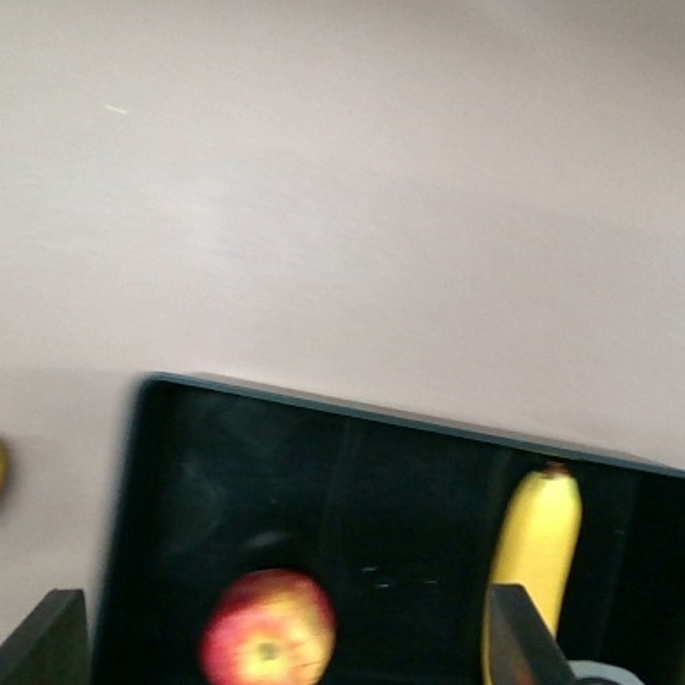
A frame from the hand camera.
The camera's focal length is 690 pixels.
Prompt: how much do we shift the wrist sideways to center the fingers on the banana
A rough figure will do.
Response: Centering the tool tip on the banana calls for a sideways translation of 13 centimeters to the right.

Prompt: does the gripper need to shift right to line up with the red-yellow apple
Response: no

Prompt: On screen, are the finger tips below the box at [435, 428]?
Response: Yes.

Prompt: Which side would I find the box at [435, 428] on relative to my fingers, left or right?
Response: To bring the tool in line with the box, nudge it right.

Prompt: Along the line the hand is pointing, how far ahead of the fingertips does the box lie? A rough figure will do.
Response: Moving straight along its axis, the tool tip reaches the level of the box after 21 centimeters.

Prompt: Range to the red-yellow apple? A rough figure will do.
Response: From the lens, the red-yellow apple is about 37 centimeters away.

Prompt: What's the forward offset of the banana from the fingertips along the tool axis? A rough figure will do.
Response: Depth-wise, along the approach, the banana lies in front of the fingers by 23 centimeters.

